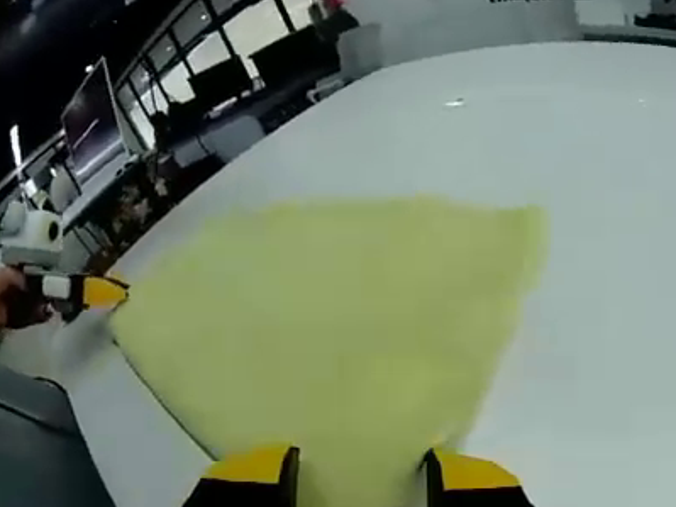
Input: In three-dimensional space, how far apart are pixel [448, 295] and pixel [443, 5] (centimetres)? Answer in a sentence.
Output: A string stretched from pixel [448, 295] to pixel [443, 5] would measure 269.6 cm.
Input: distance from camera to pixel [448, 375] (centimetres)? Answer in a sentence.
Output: The distance between the lens and pixel [448, 375] is 13.6 cm.
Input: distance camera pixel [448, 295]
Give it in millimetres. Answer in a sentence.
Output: From where the picture was taken, pixel [448, 295] is about 175 mm away.
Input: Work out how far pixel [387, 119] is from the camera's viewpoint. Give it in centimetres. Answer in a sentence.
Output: The camera sees pixel [387, 119] at a depth of 50.9 cm.
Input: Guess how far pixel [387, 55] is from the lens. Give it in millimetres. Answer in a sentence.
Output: In camera coordinates, pixel [387, 55] has a depth of 1971 mm.
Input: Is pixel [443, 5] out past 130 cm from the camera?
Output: Yes.
